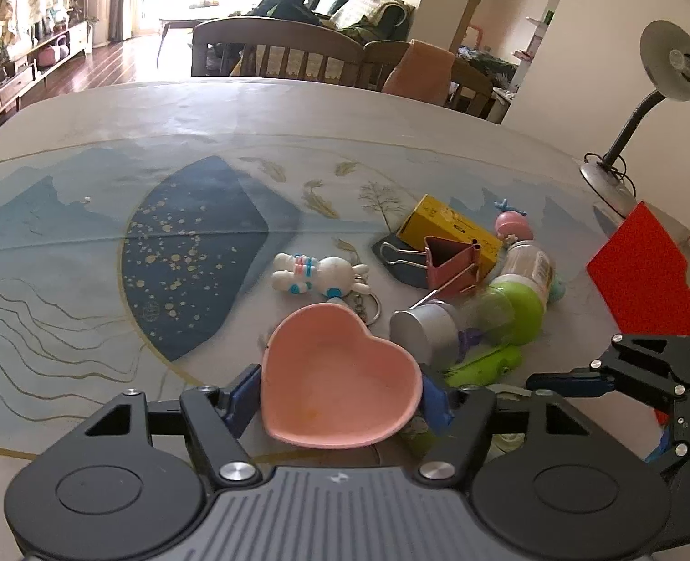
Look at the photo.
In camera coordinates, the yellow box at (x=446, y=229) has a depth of 22 cm.
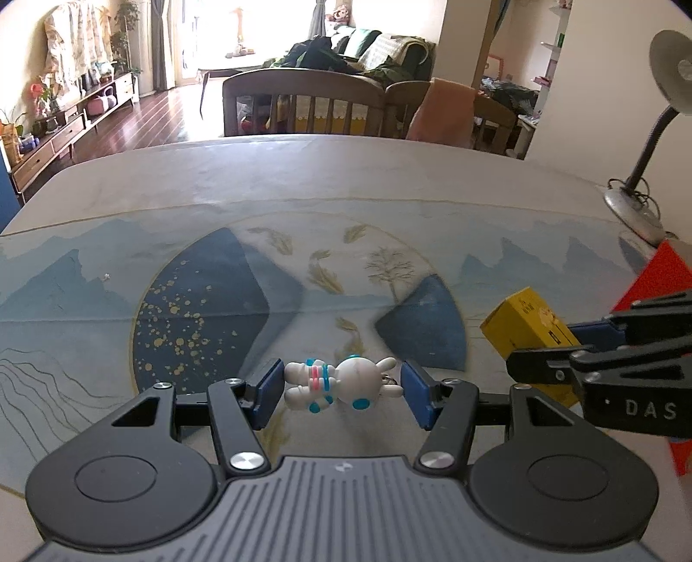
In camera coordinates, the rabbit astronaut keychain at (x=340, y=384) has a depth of 14 cm.
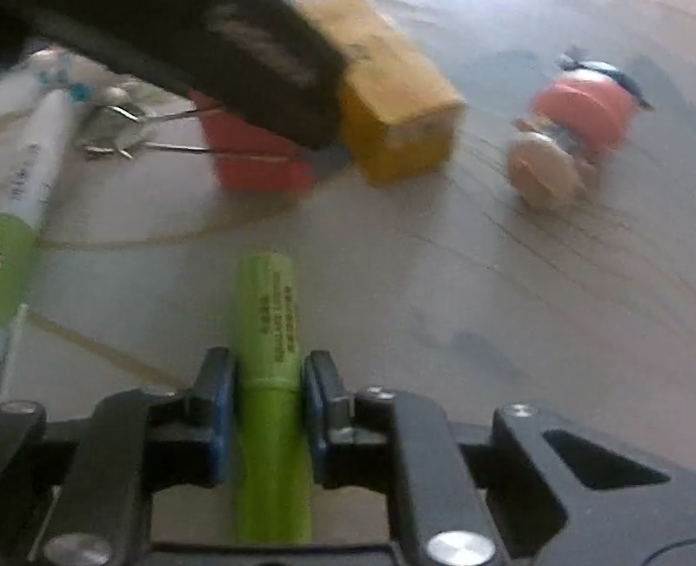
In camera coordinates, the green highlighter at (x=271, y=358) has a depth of 13 cm.
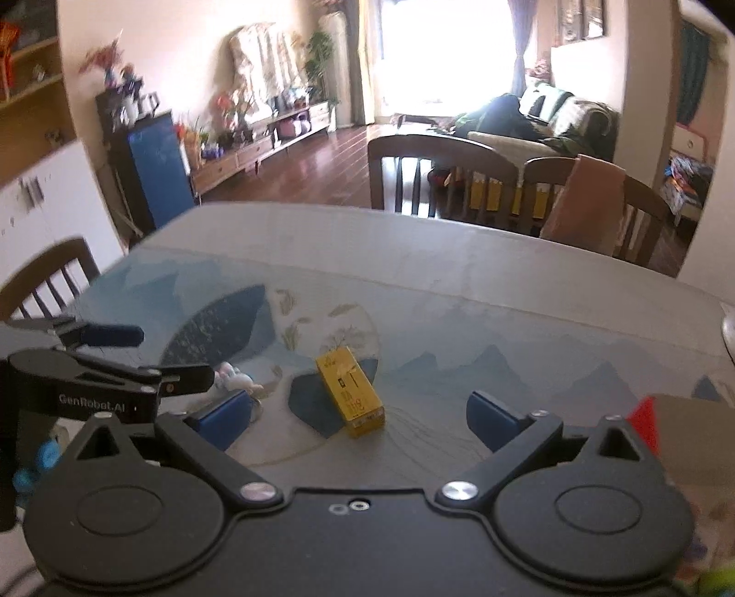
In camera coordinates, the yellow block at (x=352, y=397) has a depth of 25 cm.
